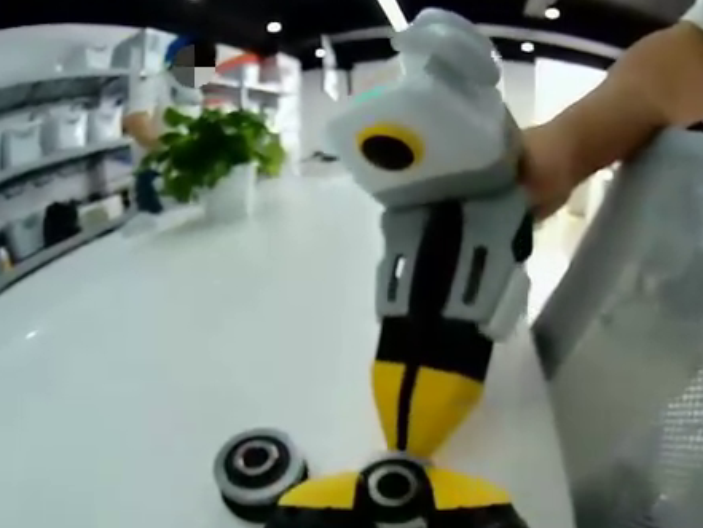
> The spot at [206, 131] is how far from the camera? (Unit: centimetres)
68.9 cm
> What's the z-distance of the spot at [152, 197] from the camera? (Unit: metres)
1.250 m
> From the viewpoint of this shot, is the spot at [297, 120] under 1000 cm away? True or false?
true
